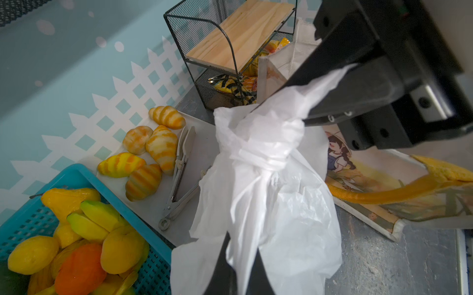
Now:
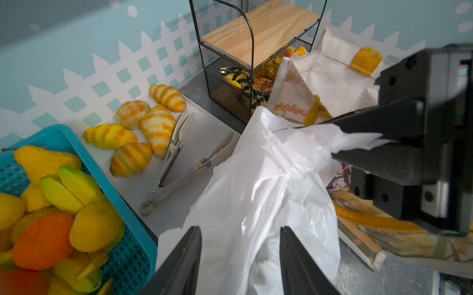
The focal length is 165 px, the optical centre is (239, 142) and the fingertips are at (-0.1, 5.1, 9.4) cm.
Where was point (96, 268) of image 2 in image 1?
[128, 286]
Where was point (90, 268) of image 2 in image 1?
[123, 287]
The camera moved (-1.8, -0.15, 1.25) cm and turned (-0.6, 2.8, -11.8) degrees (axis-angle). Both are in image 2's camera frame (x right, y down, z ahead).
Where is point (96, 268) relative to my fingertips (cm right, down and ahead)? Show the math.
Match in image 1: (128, 286)
Lens distortion: small
Without the rotation = (128, 286) rotated by (0.6, -2.8, 11.8) degrees = (89, 261)
Shift in x = 89 − 96 = -7 px, too small to triangulate
Estimated depth ≈ 23.2 cm
Right of the camera ≈ -20.2 cm
Down from the camera ≈ 16.5 cm
From the fingertips = (right, down, depth) − fingertips = (-20.2, 16.5, 23.2) − (-0.1, 5.1, 9.4) = (-20.1, 11.4, 13.8) cm
Between the fingers? no
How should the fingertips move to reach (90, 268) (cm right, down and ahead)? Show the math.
Match in image 1: (123, 287)
Lens distortion: small
Without the rotation = (123, 287) rotated by (0.6, -2.8, 11.8) degrees = (83, 261)
Shift in x = 83 − 90 = -7 px, too small to triangulate
Estimated depth ≈ 22.7 cm
Right of the camera ≈ -20.5 cm
Down from the camera ≈ 16.2 cm
From the fingertips = (right, down, depth) − fingertips = (-20.5, 16.2, 22.7) − (-0.1, 5.1, 9.4) = (-20.4, 11.1, 13.3) cm
Between the fingers? no
